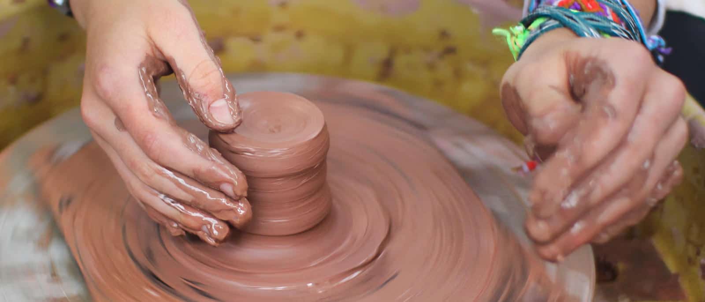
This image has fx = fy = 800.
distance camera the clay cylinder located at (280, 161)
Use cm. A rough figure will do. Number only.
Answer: 45
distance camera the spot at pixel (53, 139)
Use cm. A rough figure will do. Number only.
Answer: 58
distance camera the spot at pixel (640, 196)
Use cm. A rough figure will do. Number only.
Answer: 42
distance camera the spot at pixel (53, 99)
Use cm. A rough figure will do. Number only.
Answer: 65
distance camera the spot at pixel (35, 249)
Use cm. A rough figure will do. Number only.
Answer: 48
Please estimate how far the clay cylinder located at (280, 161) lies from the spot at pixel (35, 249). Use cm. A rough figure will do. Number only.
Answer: 16
